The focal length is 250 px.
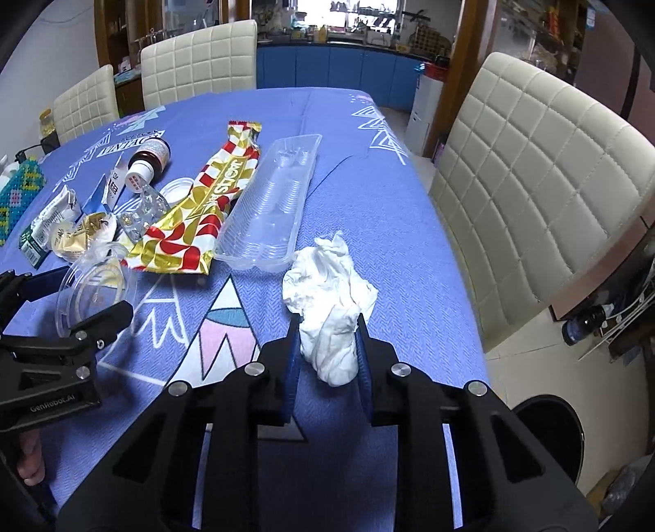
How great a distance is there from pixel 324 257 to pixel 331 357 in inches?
2.20

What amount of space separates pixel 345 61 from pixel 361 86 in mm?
374

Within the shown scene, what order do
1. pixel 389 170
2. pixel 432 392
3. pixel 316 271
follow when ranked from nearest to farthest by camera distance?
pixel 432 392 → pixel 316 271 → pixel 389 170

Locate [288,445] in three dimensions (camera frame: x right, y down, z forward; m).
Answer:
(-0.020, 0.096, 0.106)

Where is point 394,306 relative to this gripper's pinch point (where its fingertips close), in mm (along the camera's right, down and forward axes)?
(43, -7, 33)

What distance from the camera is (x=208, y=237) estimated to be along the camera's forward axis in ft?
0.496

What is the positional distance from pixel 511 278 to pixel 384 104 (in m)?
3.038

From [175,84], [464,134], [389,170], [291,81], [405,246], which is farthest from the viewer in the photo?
[291,81]

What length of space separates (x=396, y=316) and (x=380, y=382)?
0.088m

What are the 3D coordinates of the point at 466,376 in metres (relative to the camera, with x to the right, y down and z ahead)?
(0.091, 0.074, 0.134)

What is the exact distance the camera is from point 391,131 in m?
0.345

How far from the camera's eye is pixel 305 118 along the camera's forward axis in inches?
13.43

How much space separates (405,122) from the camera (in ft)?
7.780

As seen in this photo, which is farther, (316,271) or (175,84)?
(175,84)

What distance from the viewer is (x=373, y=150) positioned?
11.34 inches

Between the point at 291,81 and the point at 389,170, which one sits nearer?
the point at 389,170

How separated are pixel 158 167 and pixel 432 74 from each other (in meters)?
1.940

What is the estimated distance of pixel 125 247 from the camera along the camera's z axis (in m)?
0.177

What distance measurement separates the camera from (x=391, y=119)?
2369 millimetres

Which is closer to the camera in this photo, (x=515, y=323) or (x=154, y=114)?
(x=515, y=323)

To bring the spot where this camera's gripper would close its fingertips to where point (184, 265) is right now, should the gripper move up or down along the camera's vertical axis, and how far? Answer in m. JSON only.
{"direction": "up", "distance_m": 0.034}

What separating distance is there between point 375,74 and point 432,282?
10.017 feet

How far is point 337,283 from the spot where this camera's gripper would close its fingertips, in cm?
2.7

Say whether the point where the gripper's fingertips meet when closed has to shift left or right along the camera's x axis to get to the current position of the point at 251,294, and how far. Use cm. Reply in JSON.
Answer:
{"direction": "left", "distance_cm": 5.1}

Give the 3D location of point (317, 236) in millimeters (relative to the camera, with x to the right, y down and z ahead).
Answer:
(-7, -20, 194)

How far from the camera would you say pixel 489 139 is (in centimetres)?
33.2

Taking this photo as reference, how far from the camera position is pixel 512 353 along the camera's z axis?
882 millimetres
